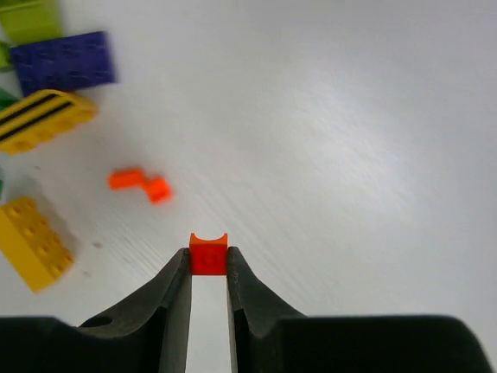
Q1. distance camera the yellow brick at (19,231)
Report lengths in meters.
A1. 0.221 m

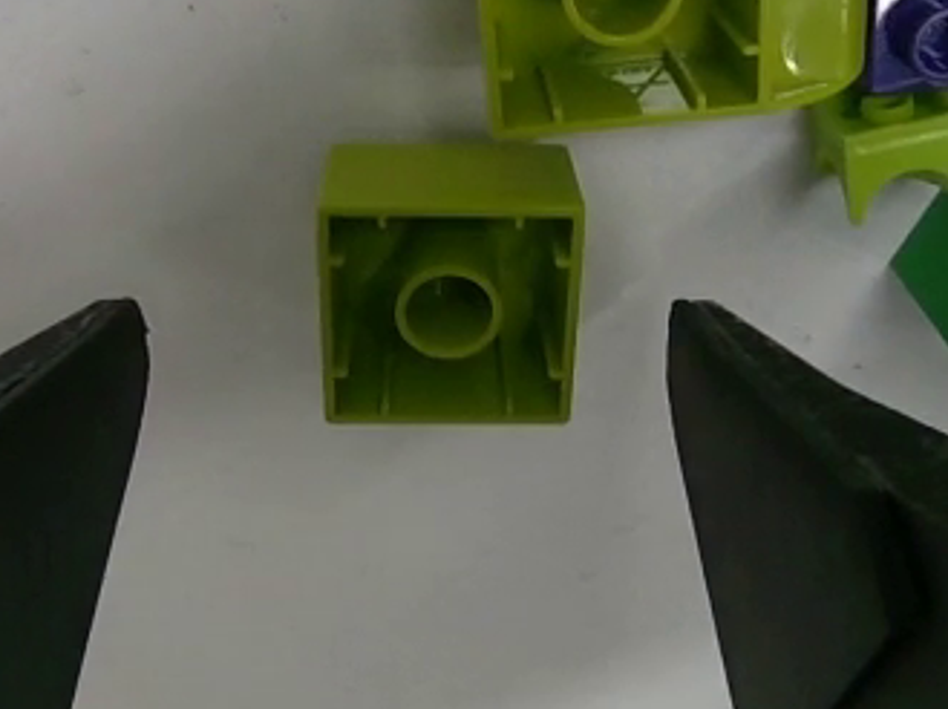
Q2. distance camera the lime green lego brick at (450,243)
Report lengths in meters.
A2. 0.137 m

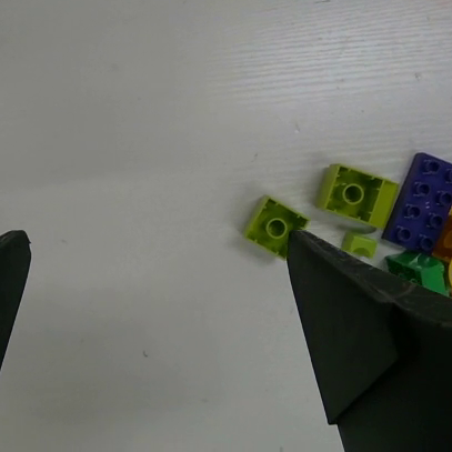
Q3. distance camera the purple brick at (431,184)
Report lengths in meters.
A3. 0.286 m

